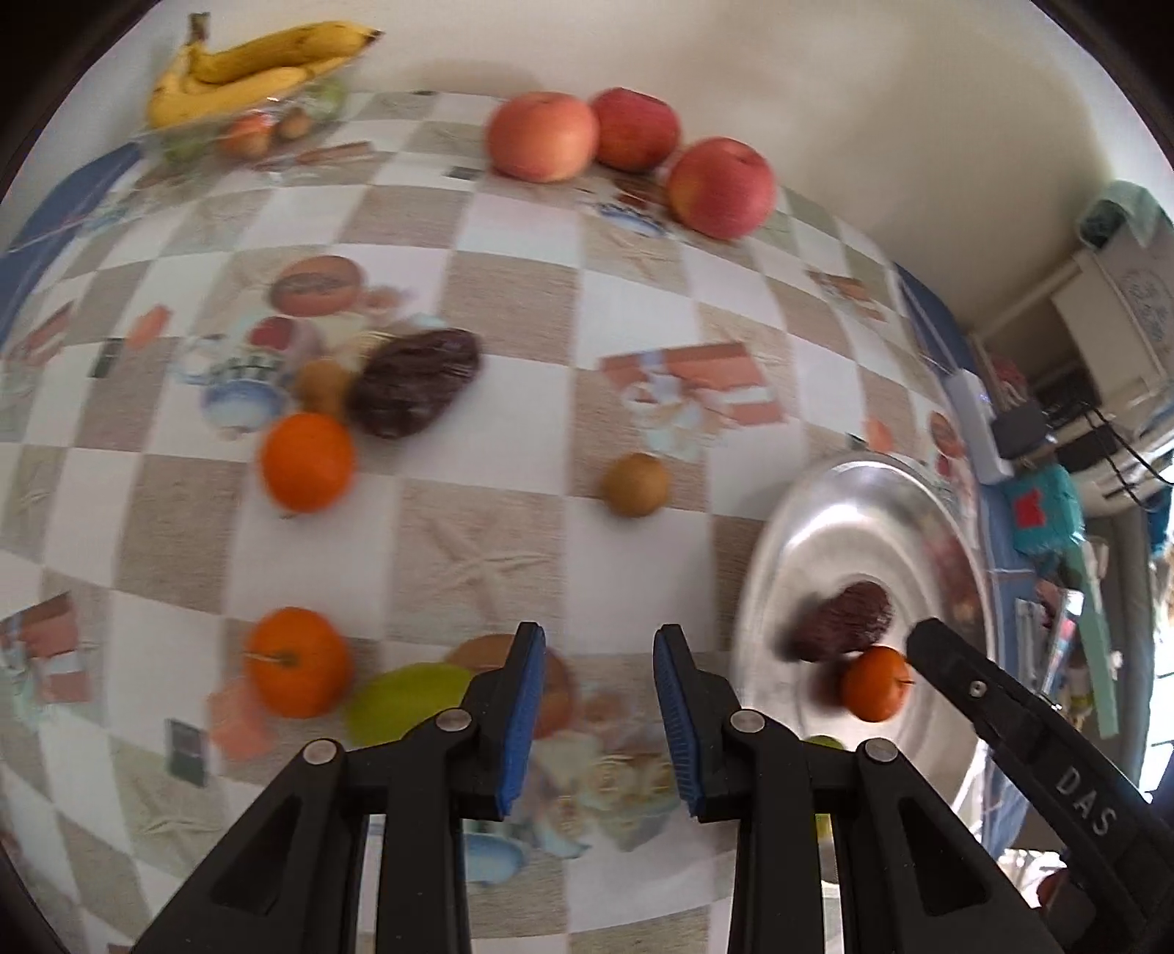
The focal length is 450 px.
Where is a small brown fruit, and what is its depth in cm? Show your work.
Pixel: (637, 486)
Endpoints: (599, 485), (672, 485)
Size in the image = 672 - 599 = 73 px
True size ~ 2.8 cm
Depth = focal length * true size / size in the image = 450 * 2.8 / 73 = 17.3 cm
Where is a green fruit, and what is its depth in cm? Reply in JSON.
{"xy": [399, 702], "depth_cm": 10.8}
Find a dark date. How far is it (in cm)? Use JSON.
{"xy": [413, 381], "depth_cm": 13.9}
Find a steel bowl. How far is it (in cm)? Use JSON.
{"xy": [843, 514], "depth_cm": 21.5}
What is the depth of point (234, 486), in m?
0.133
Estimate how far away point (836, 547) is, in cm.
21.3
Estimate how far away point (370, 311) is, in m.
0.169
